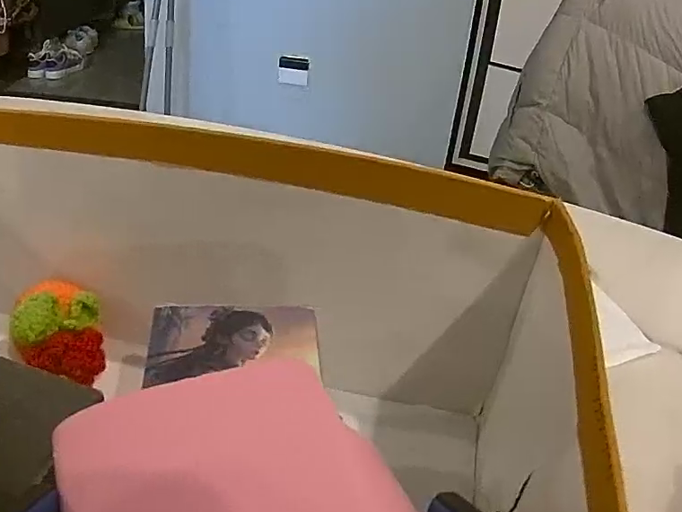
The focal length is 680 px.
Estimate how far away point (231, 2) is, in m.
1.673
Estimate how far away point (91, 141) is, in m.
0.244
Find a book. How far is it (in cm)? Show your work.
Location: (190, 340)
Edge pixels: (148, 347), (317, 337)
Apparent size = sqrt((317 - 148)^2 + (347 - 337)^2) = 169 px
Physical size: about 5.6 cm
Distance = focal length * physical size / apparent size = 680 * 5.6 / 169 = 22.5 cm
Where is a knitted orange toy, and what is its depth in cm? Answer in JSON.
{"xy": [56, 332], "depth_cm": 27.0}
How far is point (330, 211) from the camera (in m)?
0.238
